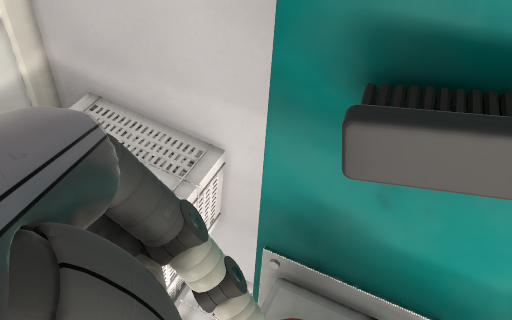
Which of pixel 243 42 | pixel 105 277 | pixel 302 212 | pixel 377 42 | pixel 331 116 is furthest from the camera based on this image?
pixel 243 42

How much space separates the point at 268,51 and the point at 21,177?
1.061 meters

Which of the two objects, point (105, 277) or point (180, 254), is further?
point (180, 254)

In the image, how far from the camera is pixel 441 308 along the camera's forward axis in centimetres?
22.6

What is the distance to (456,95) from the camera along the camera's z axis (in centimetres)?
14.8

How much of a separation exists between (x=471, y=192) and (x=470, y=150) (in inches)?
0.62

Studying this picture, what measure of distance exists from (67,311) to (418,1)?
125mm

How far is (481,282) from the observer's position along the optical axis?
0.669ft

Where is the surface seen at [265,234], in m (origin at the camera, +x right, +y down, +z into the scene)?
(0.005, 0.038, 0.251)

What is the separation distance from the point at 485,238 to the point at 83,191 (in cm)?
15.5

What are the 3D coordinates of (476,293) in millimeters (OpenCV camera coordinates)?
(95, 57, 209)

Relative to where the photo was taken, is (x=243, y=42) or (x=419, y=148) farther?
(x=243, y=42)

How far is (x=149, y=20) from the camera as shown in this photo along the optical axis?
120.9 cm

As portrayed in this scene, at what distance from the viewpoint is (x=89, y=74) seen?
1.448 m

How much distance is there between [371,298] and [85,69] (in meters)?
1.368

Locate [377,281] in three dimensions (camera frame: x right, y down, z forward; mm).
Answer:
(58, 58, 235)

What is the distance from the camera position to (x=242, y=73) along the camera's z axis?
3.883 ft

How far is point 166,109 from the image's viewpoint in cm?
139.2

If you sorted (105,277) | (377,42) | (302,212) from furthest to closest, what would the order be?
1. (302,212)
2. (377,42)
3. (105,277)

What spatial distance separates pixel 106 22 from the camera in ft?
4.200

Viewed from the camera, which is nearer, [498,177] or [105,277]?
[105,277]

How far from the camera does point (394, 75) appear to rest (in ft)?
0.531

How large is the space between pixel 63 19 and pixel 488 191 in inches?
55.30
